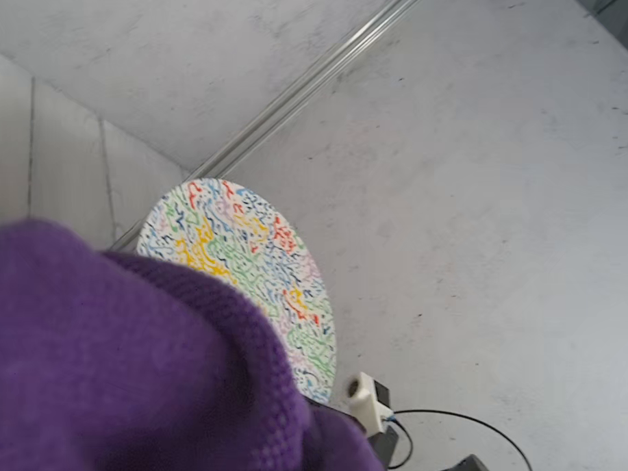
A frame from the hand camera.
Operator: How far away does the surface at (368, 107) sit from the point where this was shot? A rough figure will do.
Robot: Close to 85 centimetres.
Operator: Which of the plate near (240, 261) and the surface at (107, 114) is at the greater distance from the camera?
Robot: The surface at (107, 114), I'd say.
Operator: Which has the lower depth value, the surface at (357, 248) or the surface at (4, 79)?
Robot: The surface at (4, 79) sits closer.
